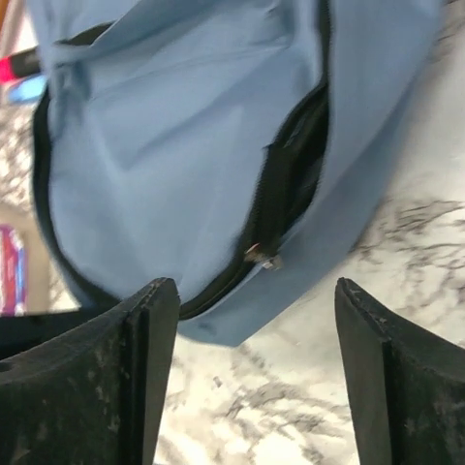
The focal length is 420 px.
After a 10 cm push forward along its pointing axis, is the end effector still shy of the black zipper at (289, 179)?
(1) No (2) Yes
1
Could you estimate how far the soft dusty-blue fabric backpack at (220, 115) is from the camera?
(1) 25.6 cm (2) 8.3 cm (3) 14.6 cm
1
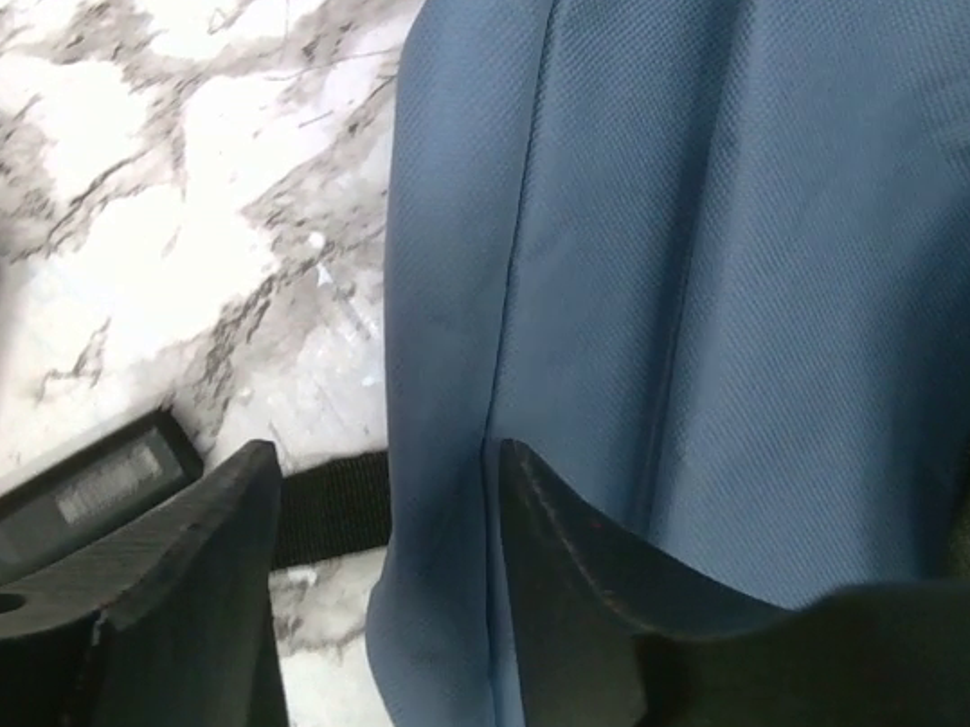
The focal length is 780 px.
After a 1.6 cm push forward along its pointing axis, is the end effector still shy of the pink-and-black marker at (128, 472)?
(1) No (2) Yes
2
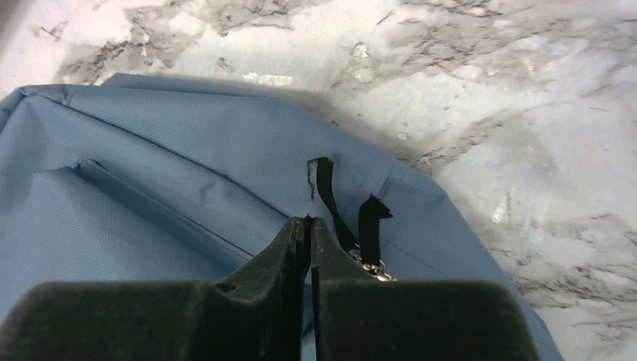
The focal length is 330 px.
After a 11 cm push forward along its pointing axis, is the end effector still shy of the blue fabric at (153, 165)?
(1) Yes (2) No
2
